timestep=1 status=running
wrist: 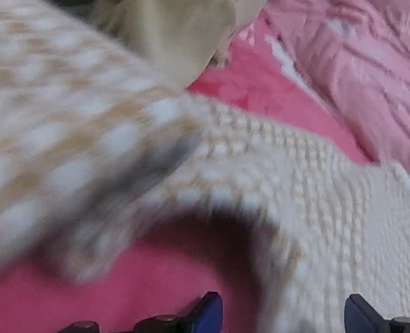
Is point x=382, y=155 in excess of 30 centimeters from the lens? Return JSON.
{"value": true}
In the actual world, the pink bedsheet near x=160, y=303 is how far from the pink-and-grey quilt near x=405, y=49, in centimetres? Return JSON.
{"value_cm": 69.5}
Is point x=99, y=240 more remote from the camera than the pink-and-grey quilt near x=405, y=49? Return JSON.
{"value": false}
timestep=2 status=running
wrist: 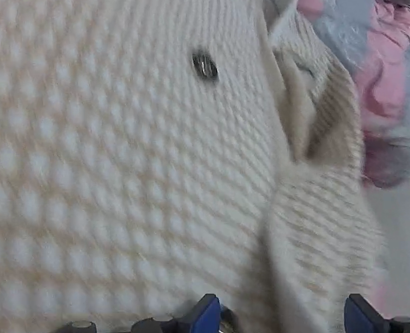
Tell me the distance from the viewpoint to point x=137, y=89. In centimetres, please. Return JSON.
{"value_cm": 19.0}
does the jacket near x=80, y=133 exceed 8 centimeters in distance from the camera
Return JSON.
{"value": true}
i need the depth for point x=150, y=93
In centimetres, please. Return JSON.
{"value_cm": 19.9}
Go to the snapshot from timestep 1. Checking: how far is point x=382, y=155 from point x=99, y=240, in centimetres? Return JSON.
{"value_cm": 45.9}
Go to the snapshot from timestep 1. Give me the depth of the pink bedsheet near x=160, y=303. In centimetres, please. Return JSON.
{"value_cm": 14.1}
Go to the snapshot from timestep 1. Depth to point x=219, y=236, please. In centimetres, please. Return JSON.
{"value_cm": 18.2}
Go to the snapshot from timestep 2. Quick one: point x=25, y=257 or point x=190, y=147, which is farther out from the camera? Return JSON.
{"value": "point x=190, y=147"}
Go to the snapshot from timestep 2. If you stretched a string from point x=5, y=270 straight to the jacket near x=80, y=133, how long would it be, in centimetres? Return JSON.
{"value_cm": 6.4}
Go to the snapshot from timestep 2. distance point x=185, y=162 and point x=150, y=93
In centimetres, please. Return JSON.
{"value_cm": 4.3}
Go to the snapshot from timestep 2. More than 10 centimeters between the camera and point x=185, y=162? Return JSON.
{"value": true}
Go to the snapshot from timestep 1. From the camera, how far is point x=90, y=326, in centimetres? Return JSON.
{"value_cm": 9.5}
